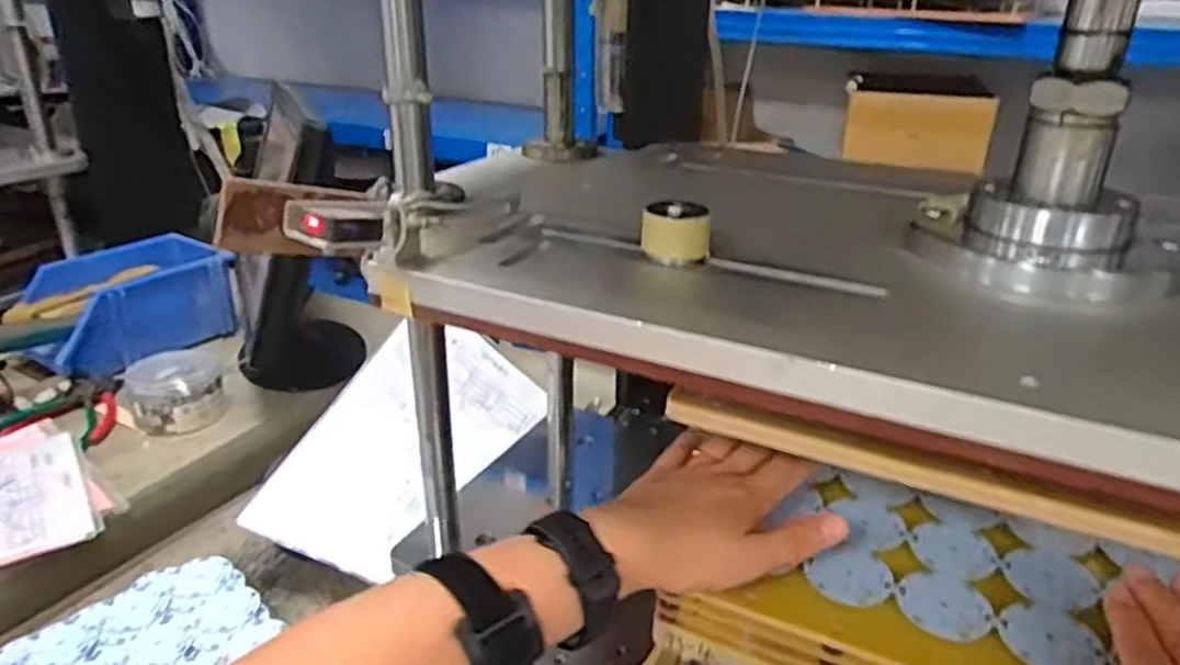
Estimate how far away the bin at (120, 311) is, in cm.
106.4
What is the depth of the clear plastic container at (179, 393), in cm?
92.0
